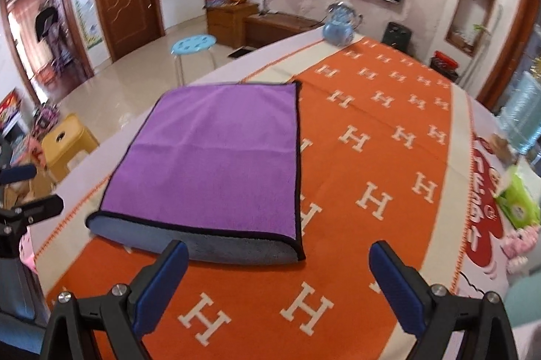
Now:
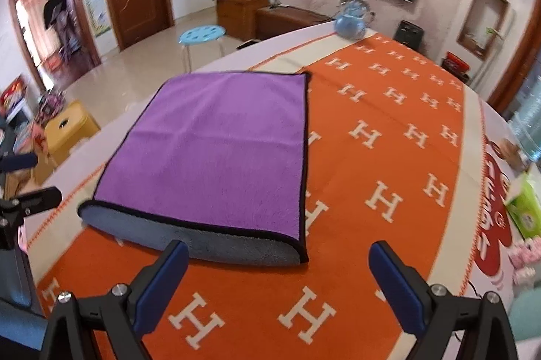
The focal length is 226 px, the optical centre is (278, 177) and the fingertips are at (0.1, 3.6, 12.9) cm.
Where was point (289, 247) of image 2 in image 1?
[287, 247]
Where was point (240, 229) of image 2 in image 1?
[241, 232]
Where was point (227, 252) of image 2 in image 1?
[230, 253]
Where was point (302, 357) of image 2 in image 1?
[304, 348]
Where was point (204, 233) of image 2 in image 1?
[209, 237]
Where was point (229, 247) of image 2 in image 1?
[232, 249]
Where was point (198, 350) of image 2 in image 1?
[207, 346]
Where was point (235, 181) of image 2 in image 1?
[234, 188]
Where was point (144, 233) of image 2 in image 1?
[151, 240]
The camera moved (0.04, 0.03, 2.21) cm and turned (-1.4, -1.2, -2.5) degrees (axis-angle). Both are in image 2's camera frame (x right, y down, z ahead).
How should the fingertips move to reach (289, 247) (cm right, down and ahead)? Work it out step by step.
Same point in image 1: (287, 247)
Lens distortion: small
Corrected for the turn = (287, 247) rotated by (1.4, 1.2, 2.5) degrees = (289, 241)
Disparity in y = 241 − 247 = -6 px, too small to triangulate
Depth by eye ≈ 21.4 cm
Right of the camera ≈ 1.1 cm
Down from the camera ≈ 6.9 cm
From the fingertips = (right, down, depth) − fingertips = (1.1, 6.9, 21.4) − (0.1, 3.6, 12.9) = (1.0, 3.3, 8.5) cm
Between the fingers? no
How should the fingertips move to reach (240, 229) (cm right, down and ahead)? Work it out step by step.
Same point in image 1: (241, 232)
Lens distortion: small
Corrected for the turn = (241, 232) rotated by (1.4, 1.2, 2.5) degrees = (244, 224)
Disparity in y = 224 − 229 = -5 px, too small to triangulate
Depth by eye ≈ 21.6 cm
Right of the camera ≈ -3.7 cm
Down from the camera ≈ 5.2 cm
From the fingertips = (right, down, depth) − fingertips = (-3.7, 5.2, 21.6) − (0.1, 3.6, 12.9) = (-3.8, 1.6, 8.7) cm
Between the fingers? no
